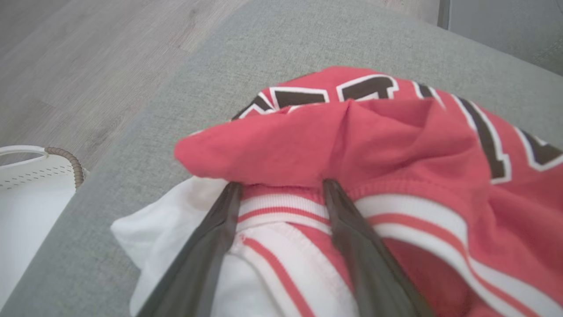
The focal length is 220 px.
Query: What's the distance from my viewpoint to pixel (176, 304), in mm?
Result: 54
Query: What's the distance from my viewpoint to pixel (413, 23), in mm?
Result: 172
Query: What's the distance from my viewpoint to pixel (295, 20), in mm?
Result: 173
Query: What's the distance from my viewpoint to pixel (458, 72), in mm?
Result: 148
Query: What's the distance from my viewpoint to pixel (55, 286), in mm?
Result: 106
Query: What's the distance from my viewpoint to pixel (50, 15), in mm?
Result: 681
